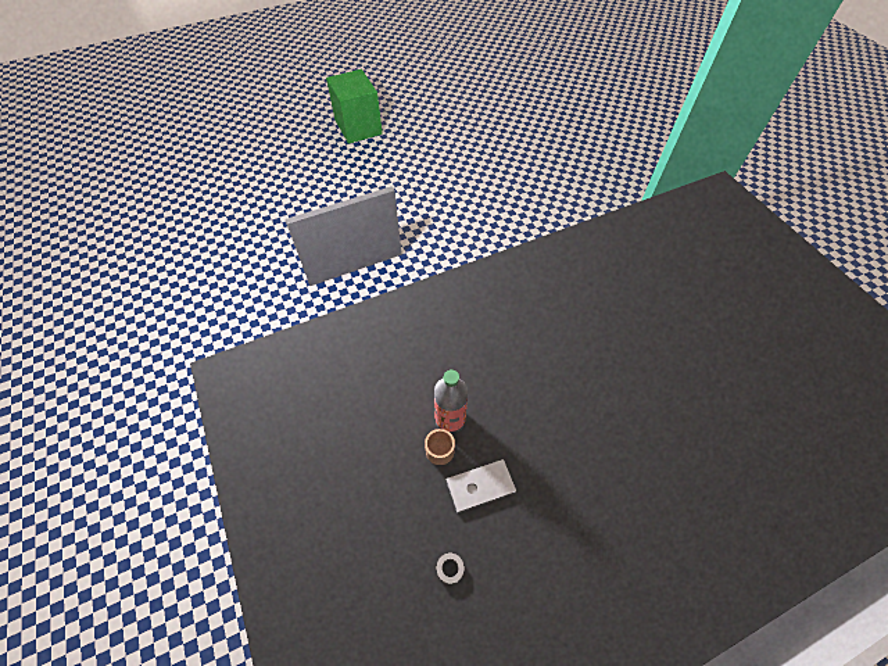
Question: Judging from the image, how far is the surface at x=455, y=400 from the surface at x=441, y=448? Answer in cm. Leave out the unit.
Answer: 16.5

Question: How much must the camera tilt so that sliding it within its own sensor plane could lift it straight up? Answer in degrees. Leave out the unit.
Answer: 57

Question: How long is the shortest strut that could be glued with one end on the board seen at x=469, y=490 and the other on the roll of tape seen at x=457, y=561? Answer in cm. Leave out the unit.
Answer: 7.8

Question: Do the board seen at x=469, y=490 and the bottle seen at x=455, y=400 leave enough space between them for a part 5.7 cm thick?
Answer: Yes

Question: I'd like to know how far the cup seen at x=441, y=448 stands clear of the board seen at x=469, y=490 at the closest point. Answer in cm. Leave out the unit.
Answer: 3.4

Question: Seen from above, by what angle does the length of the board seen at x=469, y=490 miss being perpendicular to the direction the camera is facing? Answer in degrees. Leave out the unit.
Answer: 19

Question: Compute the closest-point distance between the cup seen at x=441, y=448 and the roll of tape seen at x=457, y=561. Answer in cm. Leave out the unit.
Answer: 17.9

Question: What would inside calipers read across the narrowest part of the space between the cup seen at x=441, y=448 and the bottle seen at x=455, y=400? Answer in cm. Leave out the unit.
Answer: 1.2

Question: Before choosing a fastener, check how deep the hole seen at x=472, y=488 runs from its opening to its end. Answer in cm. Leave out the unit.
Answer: 1.0

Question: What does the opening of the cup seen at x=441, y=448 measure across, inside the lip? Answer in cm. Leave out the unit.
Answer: 5.4

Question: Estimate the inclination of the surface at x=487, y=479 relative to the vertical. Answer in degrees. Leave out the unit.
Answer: 90

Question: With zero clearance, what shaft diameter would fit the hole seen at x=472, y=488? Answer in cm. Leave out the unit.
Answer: 2.2

